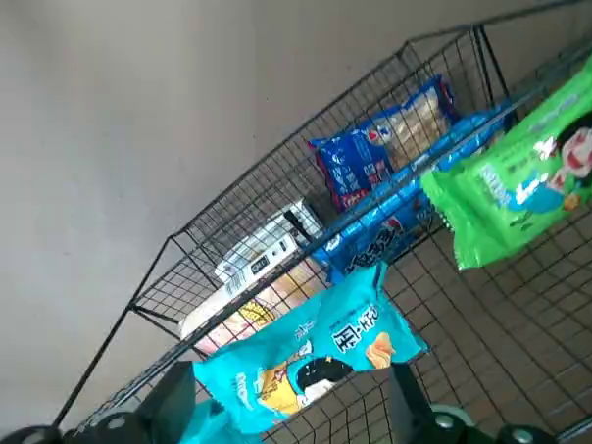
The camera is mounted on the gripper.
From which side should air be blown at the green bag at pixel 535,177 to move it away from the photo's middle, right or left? left
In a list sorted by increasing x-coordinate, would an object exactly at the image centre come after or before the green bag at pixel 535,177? before
